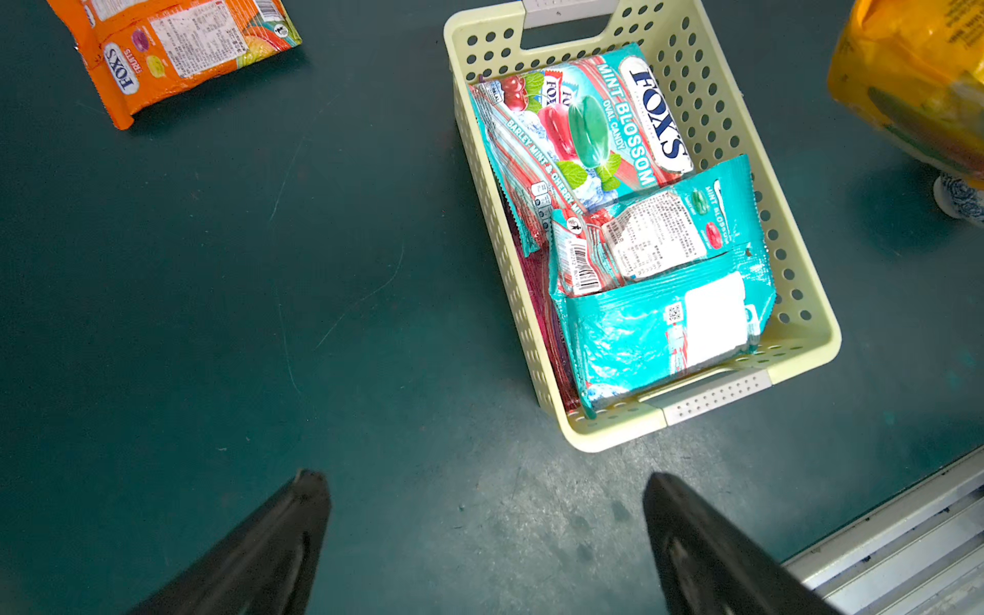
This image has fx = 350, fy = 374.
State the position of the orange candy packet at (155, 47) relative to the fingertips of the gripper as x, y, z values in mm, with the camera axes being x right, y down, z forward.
(-269, -240, 184)
